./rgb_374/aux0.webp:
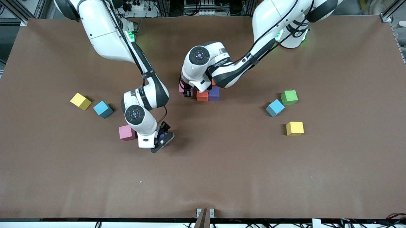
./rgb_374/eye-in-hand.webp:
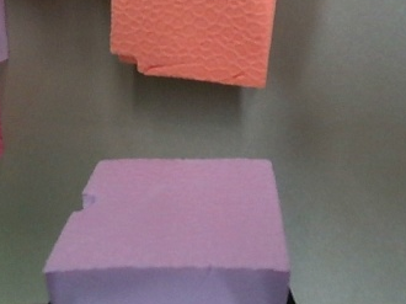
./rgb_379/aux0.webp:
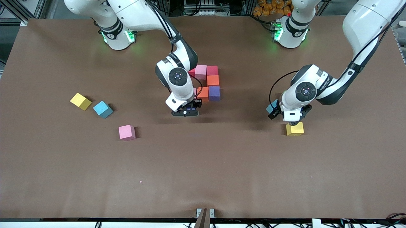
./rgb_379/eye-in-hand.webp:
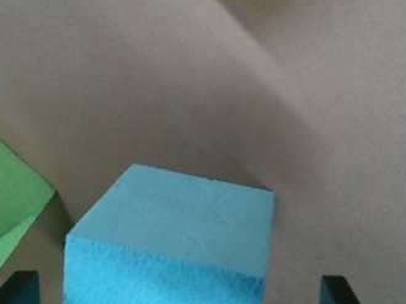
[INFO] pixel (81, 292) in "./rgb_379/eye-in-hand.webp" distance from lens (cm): 14
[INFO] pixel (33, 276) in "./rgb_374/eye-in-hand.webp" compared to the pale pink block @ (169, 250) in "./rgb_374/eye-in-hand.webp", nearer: pale pink block @ (169, 250) in "./rgb_374/eye-in-hand.webp"
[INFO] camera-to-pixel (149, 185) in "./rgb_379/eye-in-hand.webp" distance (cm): 18
